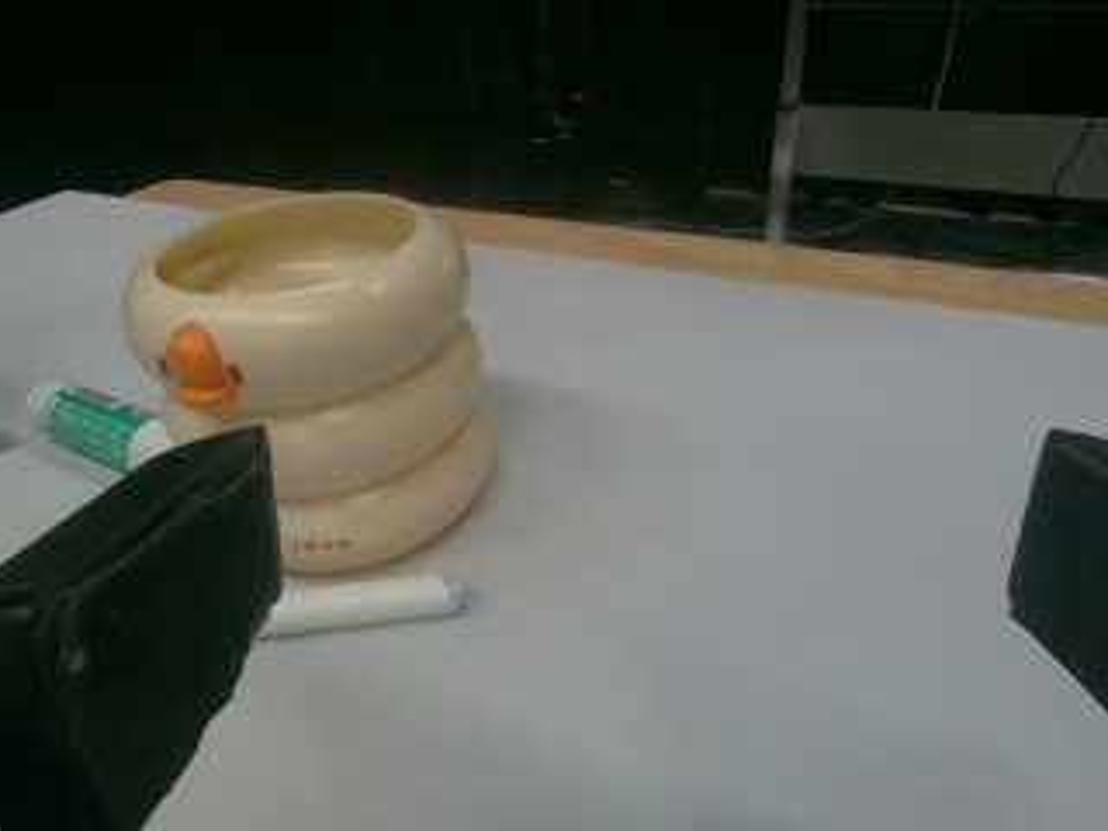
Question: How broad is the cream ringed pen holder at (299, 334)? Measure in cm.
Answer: approx. 9.7 centimeters

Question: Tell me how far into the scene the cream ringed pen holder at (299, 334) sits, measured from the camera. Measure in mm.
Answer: approx. 192 millimeters

